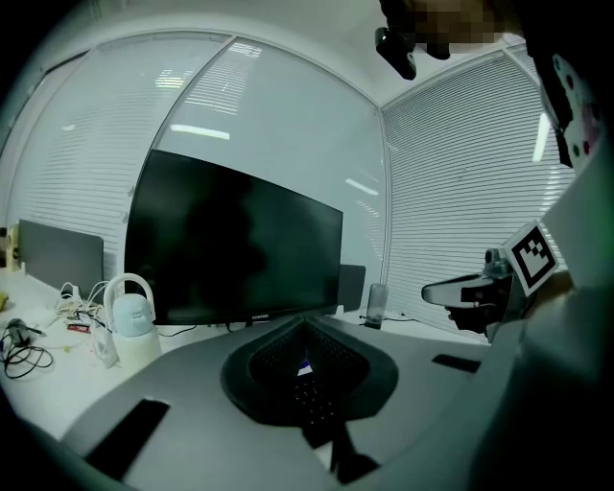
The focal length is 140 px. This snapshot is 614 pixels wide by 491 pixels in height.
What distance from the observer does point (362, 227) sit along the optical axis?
0.782 m

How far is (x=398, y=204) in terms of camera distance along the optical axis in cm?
84.3

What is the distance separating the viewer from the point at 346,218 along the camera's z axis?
0.730 m

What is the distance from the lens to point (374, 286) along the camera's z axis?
510 millimetres

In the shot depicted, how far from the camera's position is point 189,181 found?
9.61 inches

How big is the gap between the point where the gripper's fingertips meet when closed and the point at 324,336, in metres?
0.030

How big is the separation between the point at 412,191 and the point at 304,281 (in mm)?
876

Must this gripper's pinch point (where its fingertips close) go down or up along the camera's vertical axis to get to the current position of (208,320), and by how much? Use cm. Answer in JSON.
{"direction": "down", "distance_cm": 11.4}

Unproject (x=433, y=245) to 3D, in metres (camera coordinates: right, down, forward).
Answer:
(0.686, -0.003, 0.632)

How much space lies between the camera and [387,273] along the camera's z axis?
86.5 centimetres

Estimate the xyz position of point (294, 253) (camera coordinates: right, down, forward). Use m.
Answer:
(-0.034, 0.023, 0.414)

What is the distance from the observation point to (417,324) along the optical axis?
561 mm

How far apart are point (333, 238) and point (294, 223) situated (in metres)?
0.177

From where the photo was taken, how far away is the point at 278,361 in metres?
0.073

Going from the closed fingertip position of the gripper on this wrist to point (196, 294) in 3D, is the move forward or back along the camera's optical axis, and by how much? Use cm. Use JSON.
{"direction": "forward", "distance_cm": 14.4}

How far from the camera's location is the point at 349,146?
2.445 feet

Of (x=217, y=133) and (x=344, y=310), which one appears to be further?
(x=344, y=310)

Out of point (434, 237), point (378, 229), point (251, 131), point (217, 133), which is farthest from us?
point (378, 229)

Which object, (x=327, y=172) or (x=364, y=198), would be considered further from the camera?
(x=364, y=198)

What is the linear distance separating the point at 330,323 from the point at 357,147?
100.6 cm

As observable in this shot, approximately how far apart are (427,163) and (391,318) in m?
0.935

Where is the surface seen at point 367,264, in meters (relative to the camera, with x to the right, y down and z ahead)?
(0.364, 0.110, 0.807)

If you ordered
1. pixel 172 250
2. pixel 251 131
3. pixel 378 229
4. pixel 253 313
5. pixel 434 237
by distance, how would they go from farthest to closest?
pixel 378 229 → pixel 434 237 → pixel 251 131 → pixel 253 313 → pixel 172 250

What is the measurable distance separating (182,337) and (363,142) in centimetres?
130.4

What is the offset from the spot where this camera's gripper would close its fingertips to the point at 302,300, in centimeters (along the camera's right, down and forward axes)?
(-1.8, 11.8, 32.1)

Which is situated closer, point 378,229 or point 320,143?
point 320,143

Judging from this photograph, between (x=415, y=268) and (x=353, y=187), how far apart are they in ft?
1.909
